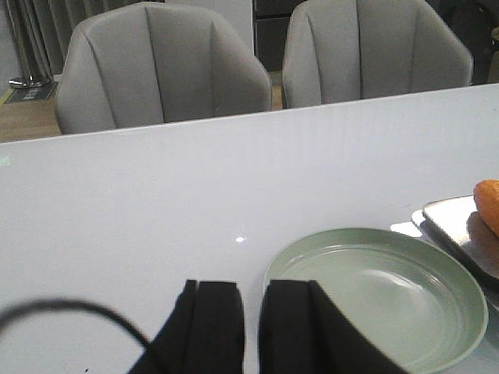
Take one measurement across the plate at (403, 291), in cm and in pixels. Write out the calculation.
Actual size ≈ 19.5 cm
Opposite edges: (305, 238), (477, 343)
Apparent size = √((477 - 305)² + (343 - 238)²) = 202 px
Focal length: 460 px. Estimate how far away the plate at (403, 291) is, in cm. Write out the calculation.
Distance from the camera = focal length × actual size / apparent size = 460 × 19.5 / 202 = 44.4 cm
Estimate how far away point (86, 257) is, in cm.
54.3
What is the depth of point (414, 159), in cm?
71.2
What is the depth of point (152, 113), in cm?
114.4
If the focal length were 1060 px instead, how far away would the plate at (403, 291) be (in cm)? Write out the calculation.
Distance from the camera = focal length × actual size / apparent size = 1060 × 19.5 / 202 = 102.3 cm
